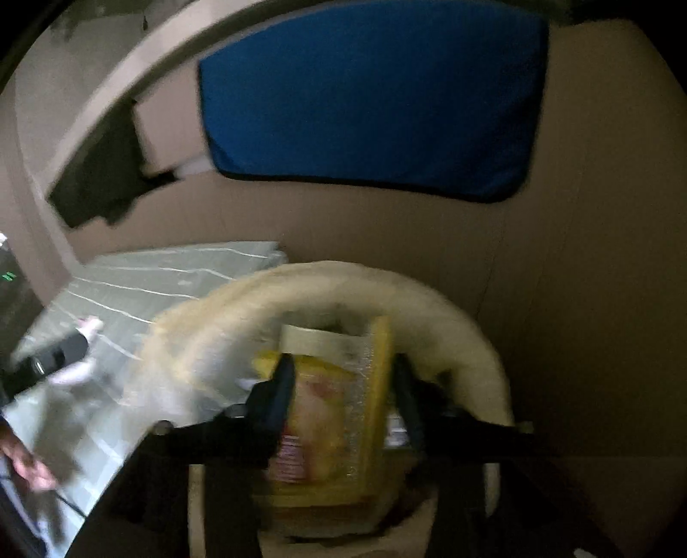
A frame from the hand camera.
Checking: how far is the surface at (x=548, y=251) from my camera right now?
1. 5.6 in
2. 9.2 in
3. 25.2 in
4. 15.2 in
2
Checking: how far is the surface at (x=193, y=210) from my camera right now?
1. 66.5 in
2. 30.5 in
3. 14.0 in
3
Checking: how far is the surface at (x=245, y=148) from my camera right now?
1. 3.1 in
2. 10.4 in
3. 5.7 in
2
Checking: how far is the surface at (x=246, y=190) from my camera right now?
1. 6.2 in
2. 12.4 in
2
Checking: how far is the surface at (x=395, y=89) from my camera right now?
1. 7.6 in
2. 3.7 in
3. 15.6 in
1
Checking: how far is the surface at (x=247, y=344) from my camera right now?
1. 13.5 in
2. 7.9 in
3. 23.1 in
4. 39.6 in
2
